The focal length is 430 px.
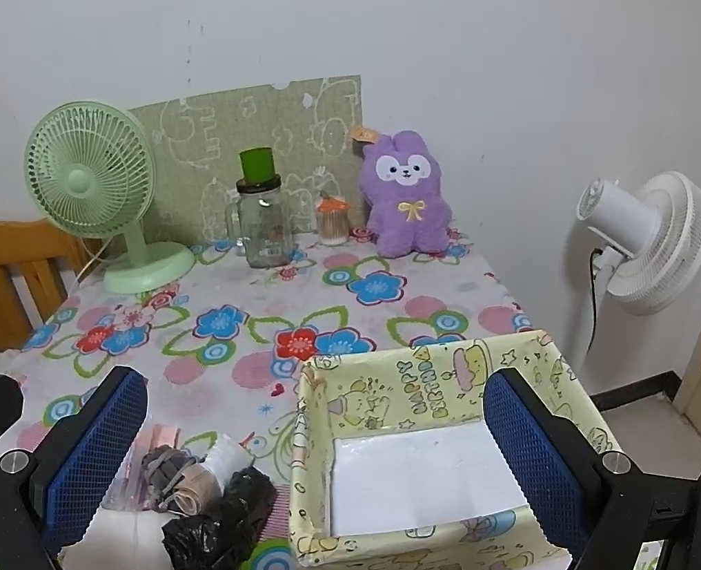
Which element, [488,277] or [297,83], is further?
[297,83]

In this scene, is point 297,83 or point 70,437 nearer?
point 70,437

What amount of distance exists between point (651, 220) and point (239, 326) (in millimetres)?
728

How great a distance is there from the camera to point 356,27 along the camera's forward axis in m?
0.631

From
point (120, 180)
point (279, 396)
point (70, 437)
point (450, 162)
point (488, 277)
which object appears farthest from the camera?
point (450, 162)

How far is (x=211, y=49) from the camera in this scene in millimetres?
627

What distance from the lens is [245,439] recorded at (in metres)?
0.368

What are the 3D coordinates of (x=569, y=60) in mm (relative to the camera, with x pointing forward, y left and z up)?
(671, -443, 426)

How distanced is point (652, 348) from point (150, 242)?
140.3 cm

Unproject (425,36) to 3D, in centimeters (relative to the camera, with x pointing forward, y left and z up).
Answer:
(64.6, -14.0, 42.8)

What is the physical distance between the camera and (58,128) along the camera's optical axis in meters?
0.459

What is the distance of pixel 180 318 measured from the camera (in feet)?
1.822

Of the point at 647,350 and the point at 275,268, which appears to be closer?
the point at 275,268

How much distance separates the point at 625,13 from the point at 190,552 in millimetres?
1079

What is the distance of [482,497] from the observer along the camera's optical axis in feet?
0.939

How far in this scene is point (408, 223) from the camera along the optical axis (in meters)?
0.651

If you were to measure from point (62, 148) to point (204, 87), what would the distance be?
0.288m

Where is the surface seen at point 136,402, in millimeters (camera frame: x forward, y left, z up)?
(100, 56, -32)

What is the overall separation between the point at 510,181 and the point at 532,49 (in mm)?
267

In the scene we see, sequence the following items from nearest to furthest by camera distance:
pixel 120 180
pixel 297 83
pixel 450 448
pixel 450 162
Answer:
pixel 450 448, pixel 120 180, pixel 297 83, pixel 450 162

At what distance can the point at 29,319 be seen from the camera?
84.2cm

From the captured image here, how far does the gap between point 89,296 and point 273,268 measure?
329 mm

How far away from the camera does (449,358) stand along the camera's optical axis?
316mm
